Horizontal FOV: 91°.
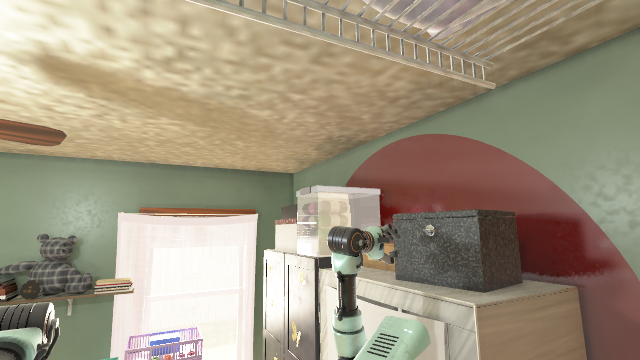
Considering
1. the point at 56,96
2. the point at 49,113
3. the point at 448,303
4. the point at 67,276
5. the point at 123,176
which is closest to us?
the point at 448,303

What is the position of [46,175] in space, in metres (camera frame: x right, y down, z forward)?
(-1.854, -0.031, 2.147)

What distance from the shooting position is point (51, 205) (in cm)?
213.6

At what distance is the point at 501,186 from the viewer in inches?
45.73

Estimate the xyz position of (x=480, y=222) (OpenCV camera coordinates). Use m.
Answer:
(0.444, 0.118, 0.876)

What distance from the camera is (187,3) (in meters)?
0.735

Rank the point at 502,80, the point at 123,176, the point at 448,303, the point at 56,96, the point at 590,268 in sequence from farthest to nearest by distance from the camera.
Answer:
1. the point at 123,176
2. the point at 56,96
3. the point at 502,80
4. the point at 590,268
5. the point at 448,303

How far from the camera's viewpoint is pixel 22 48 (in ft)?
2.973

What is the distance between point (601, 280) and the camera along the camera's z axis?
2.909 ft

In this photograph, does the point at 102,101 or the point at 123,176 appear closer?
the point at 102,101

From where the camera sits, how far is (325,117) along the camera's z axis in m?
1.500

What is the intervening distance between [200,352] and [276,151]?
4.705 ft

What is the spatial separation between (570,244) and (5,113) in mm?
2243

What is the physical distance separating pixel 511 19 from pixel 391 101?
0.553 meters

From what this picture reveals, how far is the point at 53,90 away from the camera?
3.861 ft

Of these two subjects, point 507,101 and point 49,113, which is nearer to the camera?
point 507,101

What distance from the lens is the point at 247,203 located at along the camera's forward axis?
274.2 cm

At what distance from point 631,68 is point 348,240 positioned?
900mm

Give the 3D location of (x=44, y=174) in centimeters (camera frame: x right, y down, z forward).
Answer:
(-186.4, -3.7, 214.3)

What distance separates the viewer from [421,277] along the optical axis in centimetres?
99.8

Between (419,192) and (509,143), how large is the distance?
47.3 cm

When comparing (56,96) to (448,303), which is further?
(56,96)

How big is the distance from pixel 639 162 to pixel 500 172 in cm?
37.9
